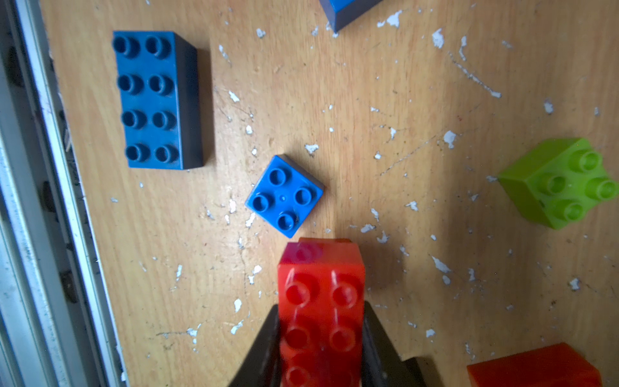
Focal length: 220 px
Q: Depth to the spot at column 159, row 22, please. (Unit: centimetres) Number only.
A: 12.1
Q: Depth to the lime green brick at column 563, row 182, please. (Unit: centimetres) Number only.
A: 10.3
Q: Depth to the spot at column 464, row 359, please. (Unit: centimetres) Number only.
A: 14.6
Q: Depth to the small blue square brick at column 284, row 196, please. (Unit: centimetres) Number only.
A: 11.4
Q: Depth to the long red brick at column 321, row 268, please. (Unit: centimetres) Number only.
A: 7.5
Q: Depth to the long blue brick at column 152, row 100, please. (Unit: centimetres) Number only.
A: 11.0
